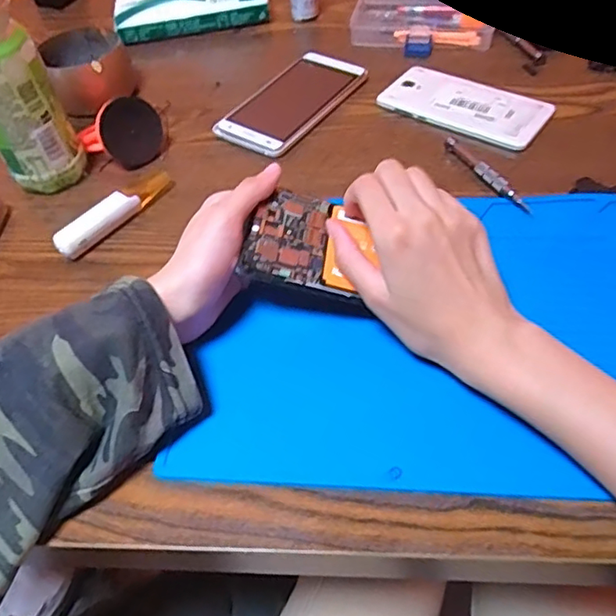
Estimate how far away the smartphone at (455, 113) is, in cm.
50.7
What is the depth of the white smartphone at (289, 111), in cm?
53.4
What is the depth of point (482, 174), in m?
0.440
